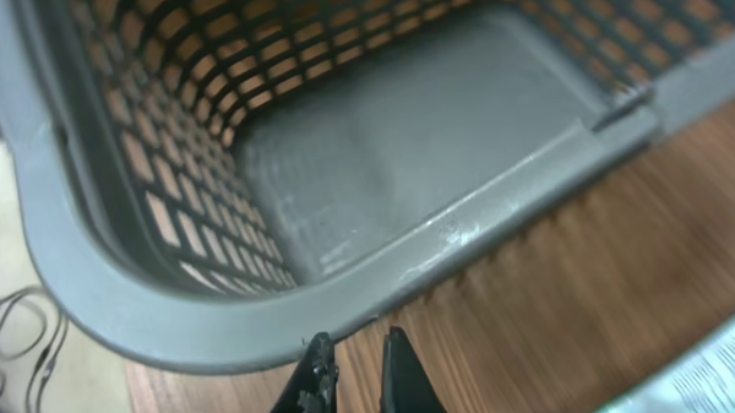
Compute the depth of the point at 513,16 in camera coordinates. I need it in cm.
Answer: 45.6
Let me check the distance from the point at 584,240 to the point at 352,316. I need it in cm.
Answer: 34.6
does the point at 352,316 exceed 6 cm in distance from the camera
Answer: yes
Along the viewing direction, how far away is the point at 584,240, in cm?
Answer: 39.2
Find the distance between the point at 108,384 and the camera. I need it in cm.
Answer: 95.8
